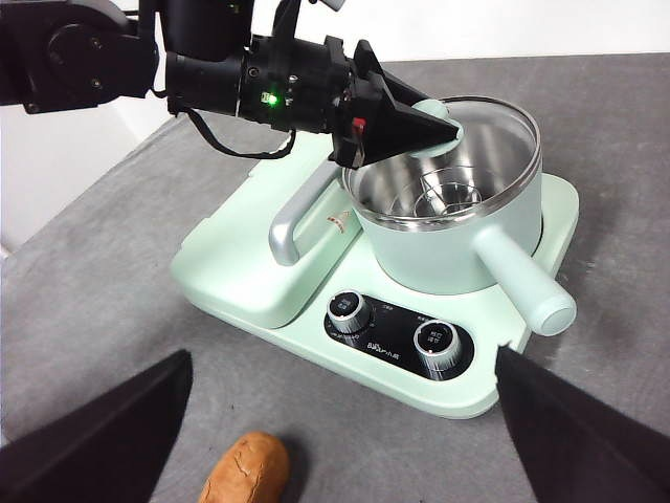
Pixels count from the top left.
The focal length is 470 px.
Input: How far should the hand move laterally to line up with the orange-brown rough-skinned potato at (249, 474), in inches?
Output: My estimate is 2.8 in left.
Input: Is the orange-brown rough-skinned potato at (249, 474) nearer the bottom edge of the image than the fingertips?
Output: Yes.
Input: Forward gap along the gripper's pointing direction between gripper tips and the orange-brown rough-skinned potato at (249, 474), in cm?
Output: Around 16.6 cm to go.
